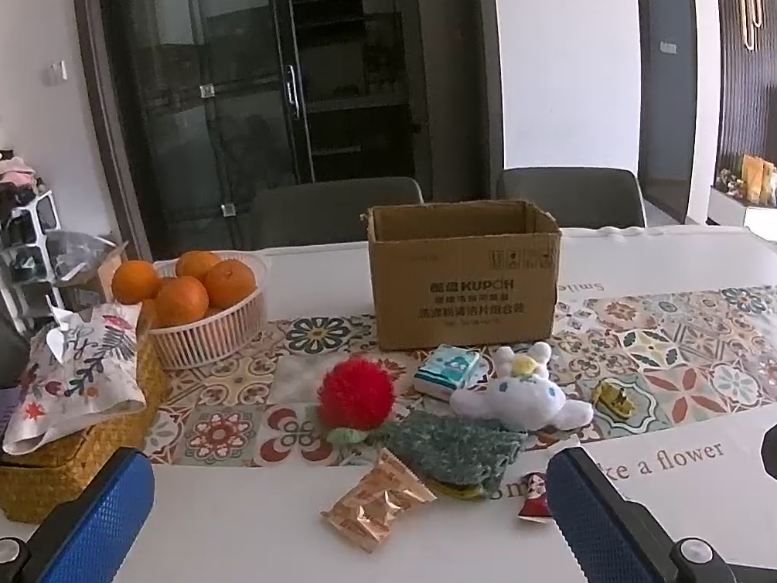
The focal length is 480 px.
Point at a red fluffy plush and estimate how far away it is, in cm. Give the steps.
Pixel: (356, 392)
Endpoints: (319, 390), (394, 397)
Apparent size = √((394 − 319)² + (397 − 390)²) = 75 px
Physical size ≈ 7.6 cm
Distance = focal length × physical size / apparent size = 480 × 7.6 / 75 = 48.6 cm
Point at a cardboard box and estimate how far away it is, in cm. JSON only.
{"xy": [460, 274], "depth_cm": 54.6}
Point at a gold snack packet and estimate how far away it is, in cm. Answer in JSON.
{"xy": [365, 514], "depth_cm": 37.5}
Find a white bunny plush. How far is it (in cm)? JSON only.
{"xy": [519, 396], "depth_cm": 44.2}
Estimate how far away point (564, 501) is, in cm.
9.8
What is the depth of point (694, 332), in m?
0.56
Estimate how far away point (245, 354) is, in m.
0.65
